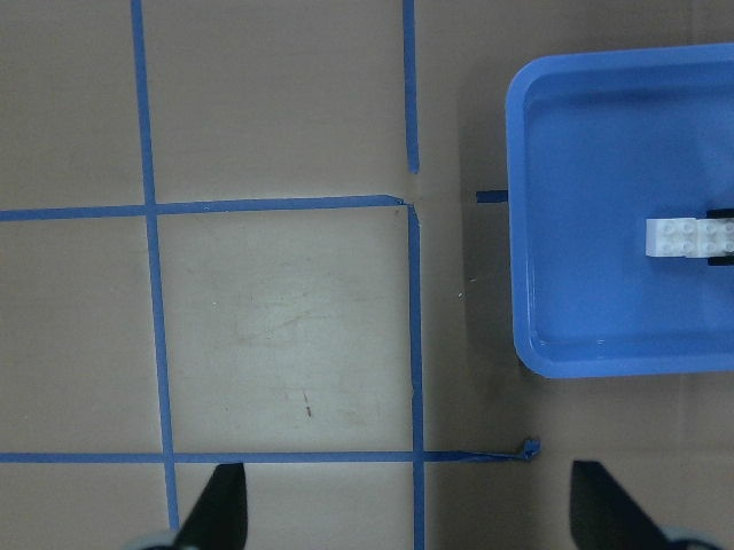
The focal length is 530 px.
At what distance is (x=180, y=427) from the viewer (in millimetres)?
510

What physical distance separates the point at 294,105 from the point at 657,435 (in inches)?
17.43

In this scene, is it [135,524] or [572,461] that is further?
[135,524]

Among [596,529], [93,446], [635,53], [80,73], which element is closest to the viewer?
[596,529]

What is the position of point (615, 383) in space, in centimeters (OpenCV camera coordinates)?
(22.1, 9.6, 48.0)

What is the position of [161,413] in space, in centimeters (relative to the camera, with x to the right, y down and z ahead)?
(-20.0, 13.0, 50.9)

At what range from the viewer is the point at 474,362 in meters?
0.486

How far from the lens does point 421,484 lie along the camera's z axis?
1.644ft

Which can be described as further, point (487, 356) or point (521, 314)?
point (487, 356)

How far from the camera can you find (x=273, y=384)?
50.0 centimetres

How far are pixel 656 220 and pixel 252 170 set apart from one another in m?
0.351

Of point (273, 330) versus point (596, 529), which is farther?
point (273, 330)

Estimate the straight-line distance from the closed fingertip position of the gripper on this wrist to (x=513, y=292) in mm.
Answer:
307

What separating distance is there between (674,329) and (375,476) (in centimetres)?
30.2

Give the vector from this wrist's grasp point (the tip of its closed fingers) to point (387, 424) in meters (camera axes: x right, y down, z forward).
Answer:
(0.004, 0.080, 0.337)

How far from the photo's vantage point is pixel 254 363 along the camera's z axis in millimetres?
499

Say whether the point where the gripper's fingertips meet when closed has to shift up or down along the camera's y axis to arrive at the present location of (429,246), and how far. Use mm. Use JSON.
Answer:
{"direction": "up", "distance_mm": 85}

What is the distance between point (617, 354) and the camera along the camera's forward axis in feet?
1.490

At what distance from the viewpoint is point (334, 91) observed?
468 millimetres

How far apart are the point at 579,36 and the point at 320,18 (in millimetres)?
222

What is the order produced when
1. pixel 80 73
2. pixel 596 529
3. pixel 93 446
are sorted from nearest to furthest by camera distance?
pixel 596 529
pixel 80 73
pixel 93 446

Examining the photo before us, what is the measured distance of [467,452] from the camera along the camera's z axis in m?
0.495

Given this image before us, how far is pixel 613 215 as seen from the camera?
46.3 cm

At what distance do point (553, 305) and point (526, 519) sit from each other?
0.205 metres

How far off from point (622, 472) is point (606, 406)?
66 millimetres

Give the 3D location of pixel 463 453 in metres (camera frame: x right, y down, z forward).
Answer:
(0.087, 0.164, 0.495)

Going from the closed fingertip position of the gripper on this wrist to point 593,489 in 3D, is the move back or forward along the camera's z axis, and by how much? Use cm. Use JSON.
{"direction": "back", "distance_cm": 3.0}
